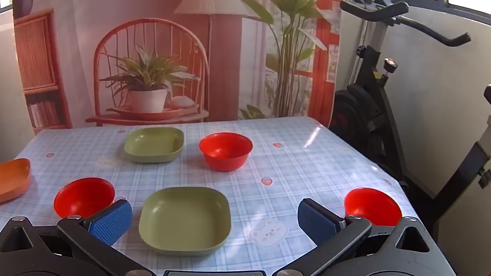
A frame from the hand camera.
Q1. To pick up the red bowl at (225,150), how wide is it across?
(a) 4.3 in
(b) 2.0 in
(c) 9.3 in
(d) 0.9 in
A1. (a) 4.3 in

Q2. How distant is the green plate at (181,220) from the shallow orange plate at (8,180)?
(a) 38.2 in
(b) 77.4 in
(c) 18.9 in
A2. (c) 18.9 in

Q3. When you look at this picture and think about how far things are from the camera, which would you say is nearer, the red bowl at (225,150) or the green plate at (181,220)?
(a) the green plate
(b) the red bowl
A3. (a) the green plate

